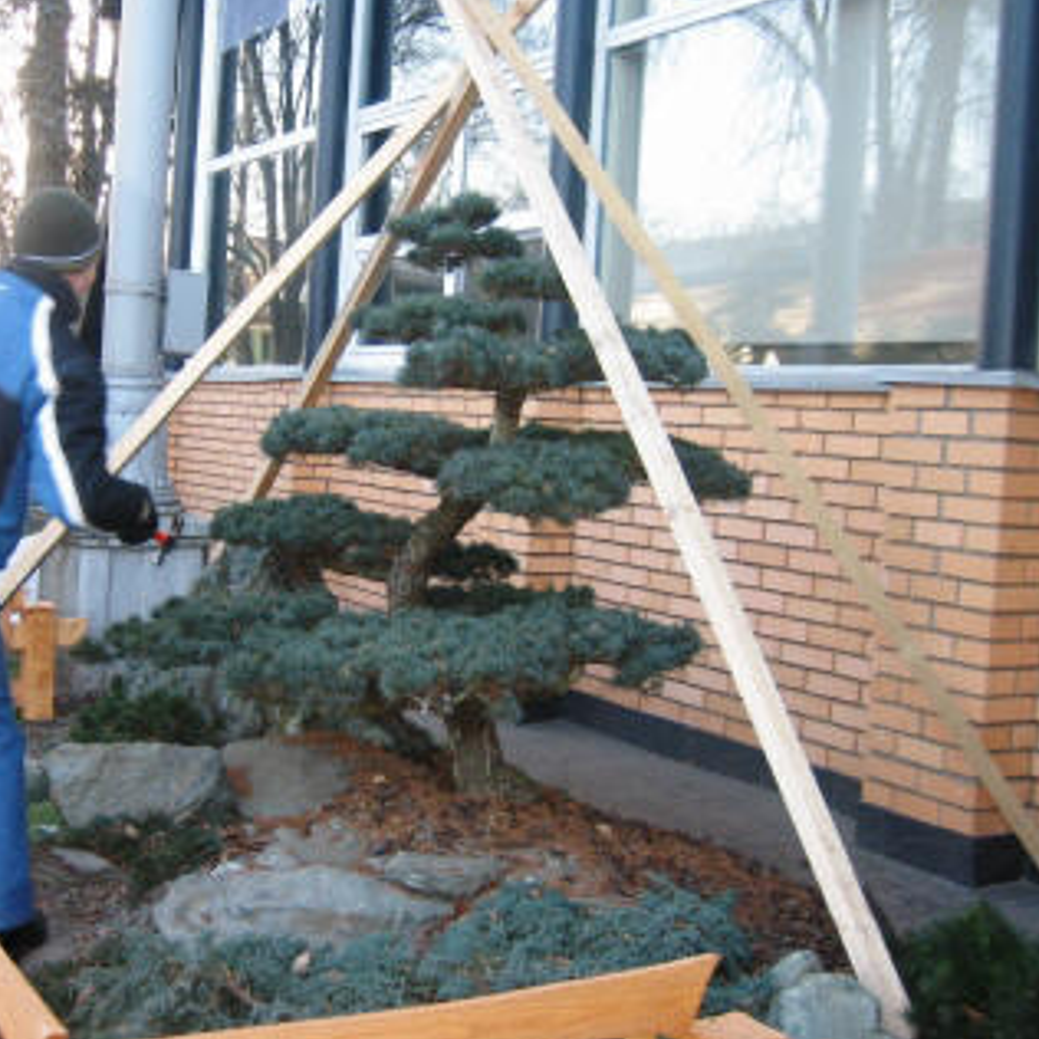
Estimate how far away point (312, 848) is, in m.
3.74
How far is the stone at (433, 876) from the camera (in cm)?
347.3
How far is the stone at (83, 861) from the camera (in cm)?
420.9
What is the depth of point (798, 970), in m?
2.96
